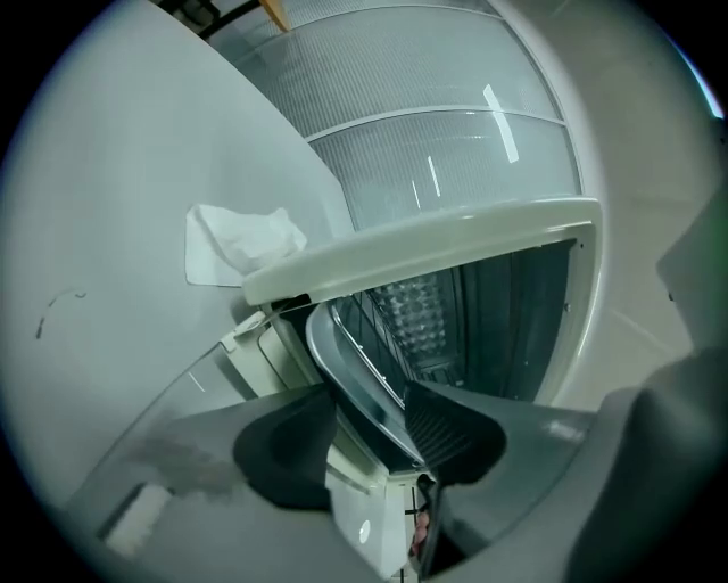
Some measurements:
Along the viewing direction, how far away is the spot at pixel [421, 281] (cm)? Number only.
32.9

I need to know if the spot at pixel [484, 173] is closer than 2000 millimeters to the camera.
Yes

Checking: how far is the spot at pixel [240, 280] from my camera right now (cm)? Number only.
10.5

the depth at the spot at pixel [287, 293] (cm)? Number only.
8.5

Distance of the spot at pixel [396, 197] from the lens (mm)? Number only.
743

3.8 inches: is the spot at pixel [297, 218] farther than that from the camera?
Yes

